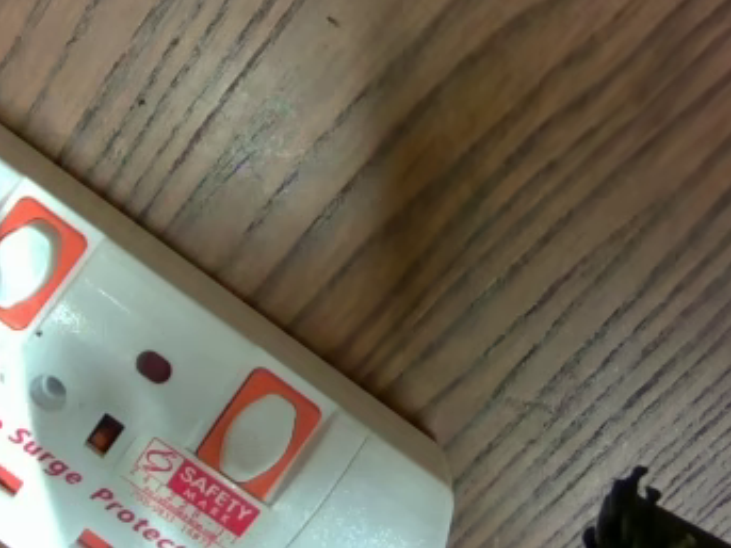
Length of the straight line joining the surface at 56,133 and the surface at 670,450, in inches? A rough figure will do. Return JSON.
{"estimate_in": 6}
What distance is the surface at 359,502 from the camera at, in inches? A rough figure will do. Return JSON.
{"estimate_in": 5}
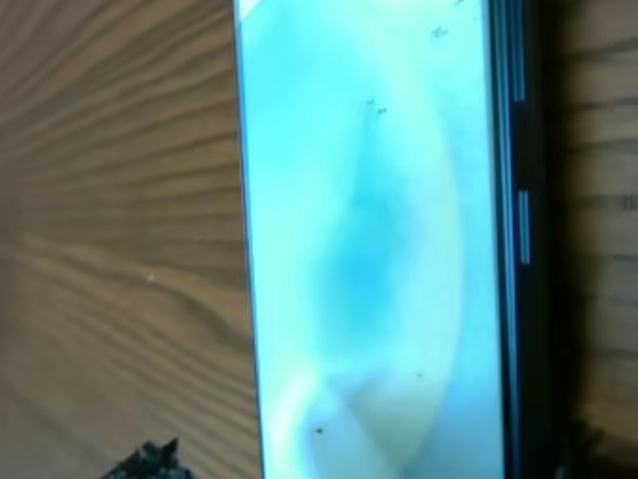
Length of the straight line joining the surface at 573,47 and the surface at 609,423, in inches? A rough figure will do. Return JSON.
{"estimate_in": 2}
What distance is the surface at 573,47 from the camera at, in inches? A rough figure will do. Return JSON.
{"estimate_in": 4}
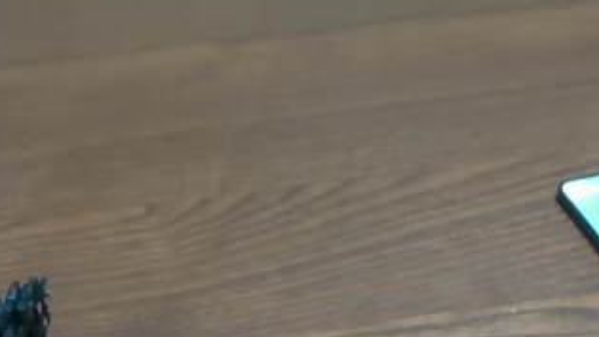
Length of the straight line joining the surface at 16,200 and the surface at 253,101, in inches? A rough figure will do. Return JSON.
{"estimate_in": 7}
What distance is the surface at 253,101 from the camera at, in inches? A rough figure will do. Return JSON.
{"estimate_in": 20}
